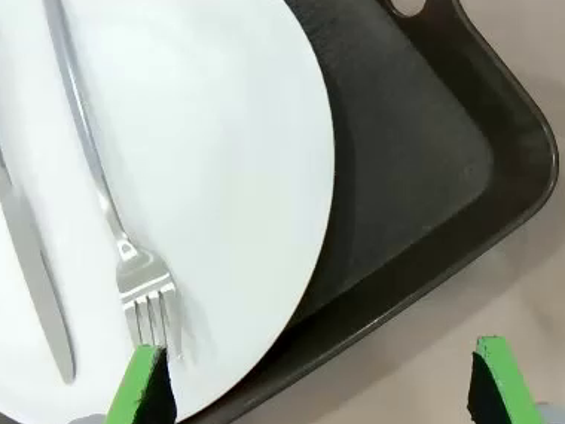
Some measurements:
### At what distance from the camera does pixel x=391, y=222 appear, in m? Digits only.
0.233

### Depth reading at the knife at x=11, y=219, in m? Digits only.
0.250

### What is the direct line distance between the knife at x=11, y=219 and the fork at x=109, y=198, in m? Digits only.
0.058

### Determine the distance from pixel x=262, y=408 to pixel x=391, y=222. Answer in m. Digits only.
0.103

